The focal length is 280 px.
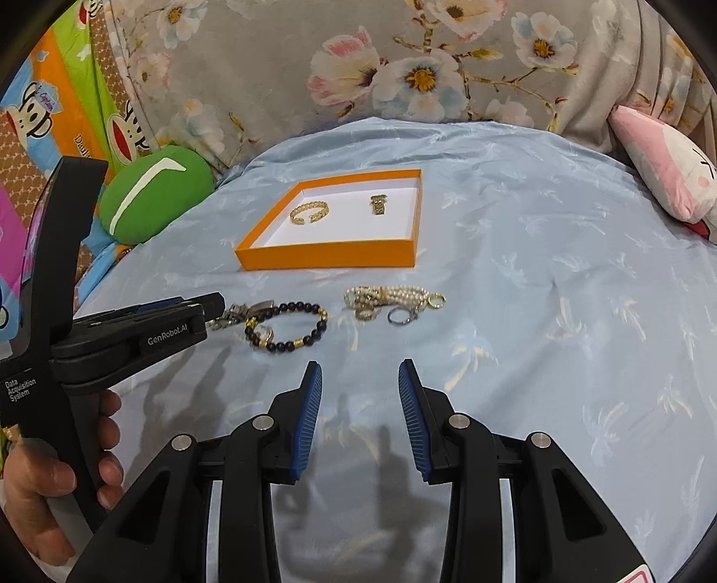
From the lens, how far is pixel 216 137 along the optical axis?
596 millimetres

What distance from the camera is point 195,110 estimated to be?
1.697 feet

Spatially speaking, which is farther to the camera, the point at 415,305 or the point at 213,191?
the point at 213,191

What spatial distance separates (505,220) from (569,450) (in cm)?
26.2

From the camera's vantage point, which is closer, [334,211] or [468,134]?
[334,211]

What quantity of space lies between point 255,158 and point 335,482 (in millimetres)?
739

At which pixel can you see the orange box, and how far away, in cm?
[330,261], 27.9 cm

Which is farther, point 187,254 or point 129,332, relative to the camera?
point 187,254

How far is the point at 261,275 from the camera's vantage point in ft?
0.991

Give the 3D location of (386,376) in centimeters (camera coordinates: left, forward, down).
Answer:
(-1.8, 18.4, 5.0)

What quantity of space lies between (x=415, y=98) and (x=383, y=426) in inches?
25.58

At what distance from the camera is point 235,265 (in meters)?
0.337

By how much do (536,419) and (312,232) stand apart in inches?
12.77

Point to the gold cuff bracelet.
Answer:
(308, 212)

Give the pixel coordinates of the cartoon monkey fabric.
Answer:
[41,111]

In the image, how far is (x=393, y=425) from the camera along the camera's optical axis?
156 millimetres

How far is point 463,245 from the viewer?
0.889 ft

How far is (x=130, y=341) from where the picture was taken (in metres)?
0.083

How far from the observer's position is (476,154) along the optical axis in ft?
1.436

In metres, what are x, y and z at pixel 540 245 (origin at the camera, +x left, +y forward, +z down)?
(-0.195, 0.252, -0.061)
